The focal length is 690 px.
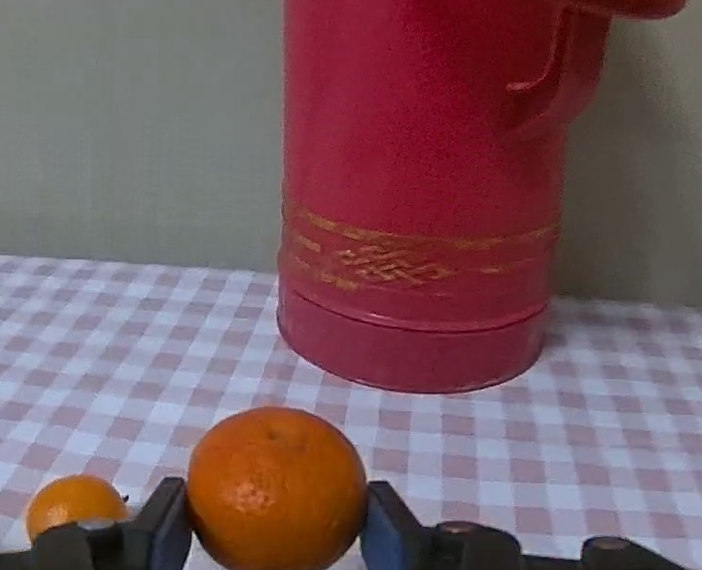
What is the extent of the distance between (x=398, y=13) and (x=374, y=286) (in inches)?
4.84

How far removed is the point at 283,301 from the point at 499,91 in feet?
0.529

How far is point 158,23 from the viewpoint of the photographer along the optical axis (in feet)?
1.394

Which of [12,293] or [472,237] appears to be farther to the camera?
[12,293]

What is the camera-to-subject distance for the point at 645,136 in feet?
1.369

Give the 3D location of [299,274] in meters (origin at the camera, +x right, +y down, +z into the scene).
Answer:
(-0.026, -0.005, 0.350)

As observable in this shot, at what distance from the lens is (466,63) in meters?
0.274

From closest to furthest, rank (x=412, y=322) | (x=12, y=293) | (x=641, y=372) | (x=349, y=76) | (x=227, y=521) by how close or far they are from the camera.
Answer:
(x=227, y=521) < (x=349, y=76) < (x=412, y=322) < (x=641, y=372) < (x=12, y=293)

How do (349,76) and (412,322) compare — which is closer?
(349,76)

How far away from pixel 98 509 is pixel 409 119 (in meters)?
0.196

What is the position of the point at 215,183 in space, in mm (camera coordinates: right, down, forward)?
(-91, -70, 467)

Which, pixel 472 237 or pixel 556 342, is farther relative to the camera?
pixel 556 342

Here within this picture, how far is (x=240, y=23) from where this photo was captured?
1.381ft

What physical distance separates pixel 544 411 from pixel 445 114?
0.146 m

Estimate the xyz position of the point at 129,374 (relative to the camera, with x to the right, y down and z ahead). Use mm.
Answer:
(-110, 44, 334)

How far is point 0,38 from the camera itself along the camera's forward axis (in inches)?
17.16

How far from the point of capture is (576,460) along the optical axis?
291 millimetres

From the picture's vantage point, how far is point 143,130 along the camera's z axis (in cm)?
45.6

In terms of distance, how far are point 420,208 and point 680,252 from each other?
0.794 feet

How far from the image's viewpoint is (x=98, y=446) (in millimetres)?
282

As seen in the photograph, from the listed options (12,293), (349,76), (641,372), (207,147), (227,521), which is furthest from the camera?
(207,147)

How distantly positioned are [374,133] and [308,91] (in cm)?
4.1

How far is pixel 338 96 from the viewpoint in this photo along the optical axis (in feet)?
0.989
